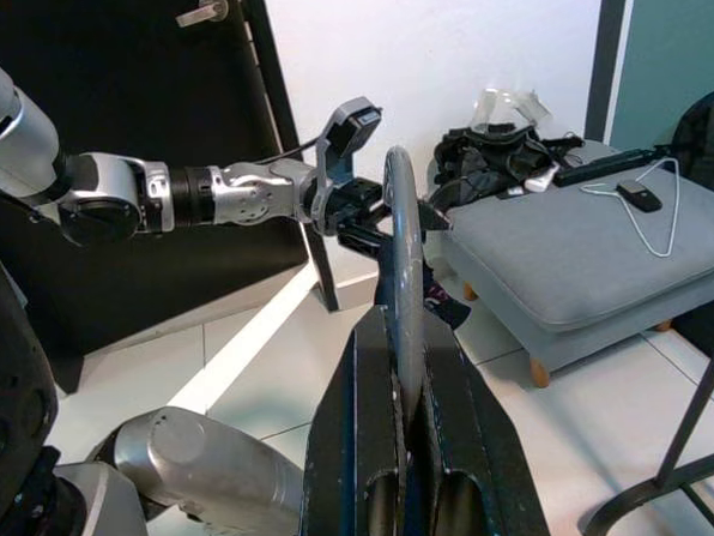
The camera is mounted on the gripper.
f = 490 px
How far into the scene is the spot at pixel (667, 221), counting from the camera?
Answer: It's about 97.5 centimetres away.
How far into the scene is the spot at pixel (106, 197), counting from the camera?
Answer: It's about 38.1 centimetres away.
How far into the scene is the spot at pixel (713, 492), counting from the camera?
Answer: It's about 89.4 centimetres away.
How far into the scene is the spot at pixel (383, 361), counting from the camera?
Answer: It's about 8.1 centimetres away.
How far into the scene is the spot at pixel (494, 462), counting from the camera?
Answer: It's about 6.8 centimetres away.
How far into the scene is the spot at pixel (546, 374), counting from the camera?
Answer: It's about 110.0 centimetres away.
